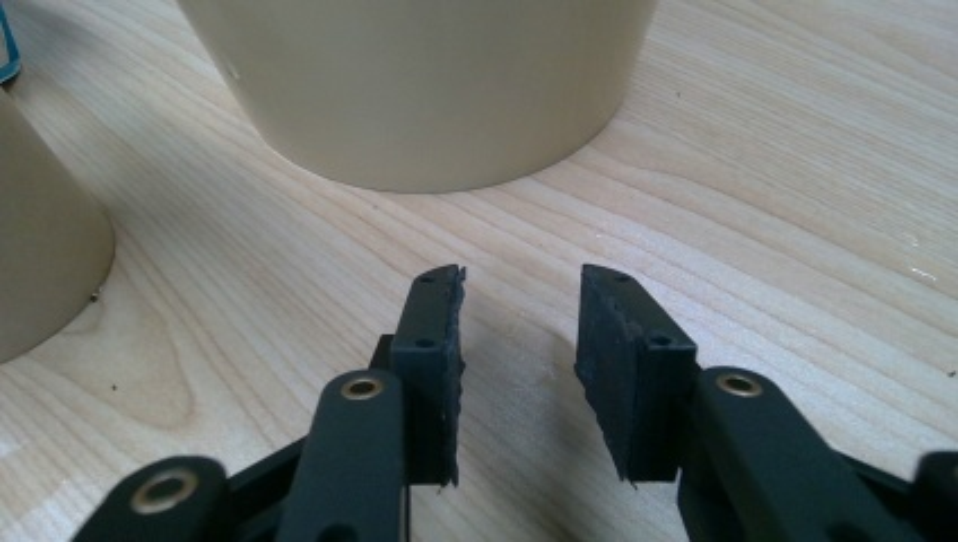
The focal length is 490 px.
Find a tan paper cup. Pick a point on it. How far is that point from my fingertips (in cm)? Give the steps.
Where the fingertips would meet: pixel (517, 299), depth ≈ 11.2 cm
Tan paper cup: pixel (410, 95), depth ≈ 11.0 cm
Forward = object depth − fingertip depth = 11.0 − 11.2 = -0.2 cm
Right of the fingertips ≈ -2.4 cm
Down from the fingertips ≈ -4.6 cm
Straight-line distance = √(forward² + right² + down²) = √((-0.2)² + (-2.4)² + (-4.6)²) = 5.2 cm
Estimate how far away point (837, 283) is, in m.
0.123
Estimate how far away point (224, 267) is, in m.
0.126
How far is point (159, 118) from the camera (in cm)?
15.6
